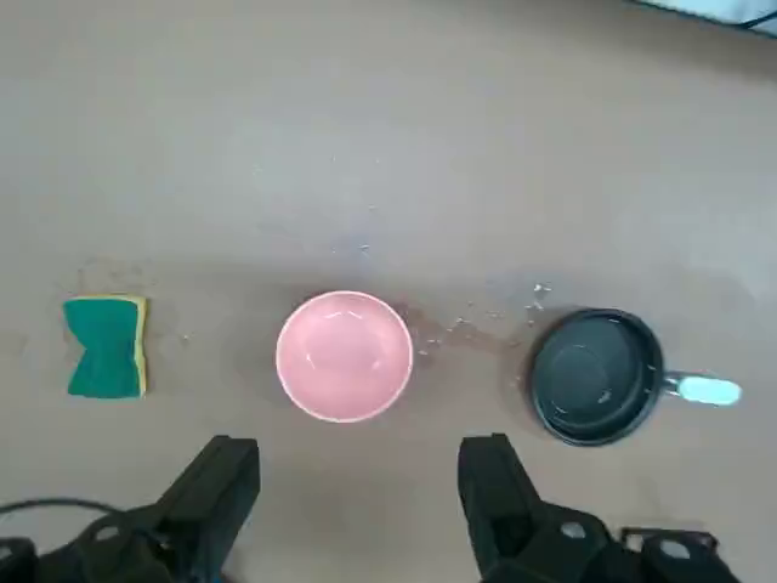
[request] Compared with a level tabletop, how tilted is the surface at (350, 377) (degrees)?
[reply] 24
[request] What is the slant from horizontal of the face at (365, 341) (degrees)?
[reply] 7
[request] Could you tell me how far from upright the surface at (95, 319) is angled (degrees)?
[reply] 90
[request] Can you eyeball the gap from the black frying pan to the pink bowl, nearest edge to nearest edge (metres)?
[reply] 0.142
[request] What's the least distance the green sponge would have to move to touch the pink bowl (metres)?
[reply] 0.136
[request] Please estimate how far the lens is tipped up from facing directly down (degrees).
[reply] 11
